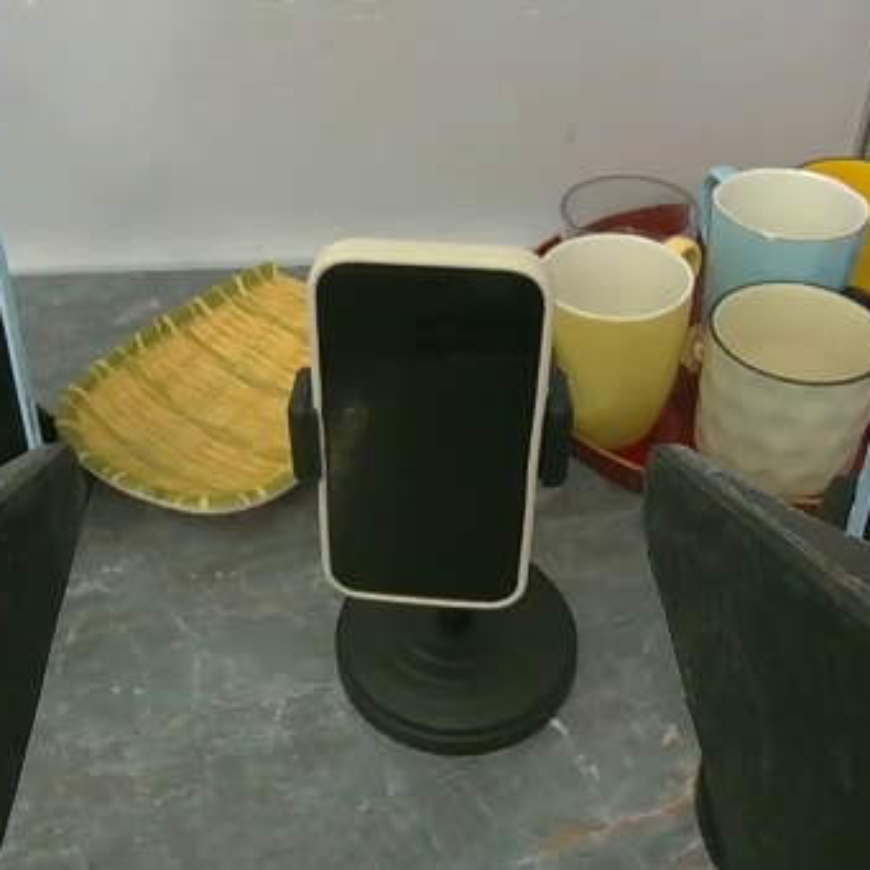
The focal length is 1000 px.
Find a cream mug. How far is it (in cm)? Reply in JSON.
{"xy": [618, 330], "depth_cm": 49.8}
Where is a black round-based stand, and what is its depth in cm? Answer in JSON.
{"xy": [452, 667], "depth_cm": 44.3}
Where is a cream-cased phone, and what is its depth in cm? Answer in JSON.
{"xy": [427, 422], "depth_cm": 32.6}
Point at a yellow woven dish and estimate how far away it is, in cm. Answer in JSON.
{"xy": [200, 389], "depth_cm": 61.9}
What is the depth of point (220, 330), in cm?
64.8
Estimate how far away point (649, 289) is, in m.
0.528
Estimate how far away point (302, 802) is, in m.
0.415
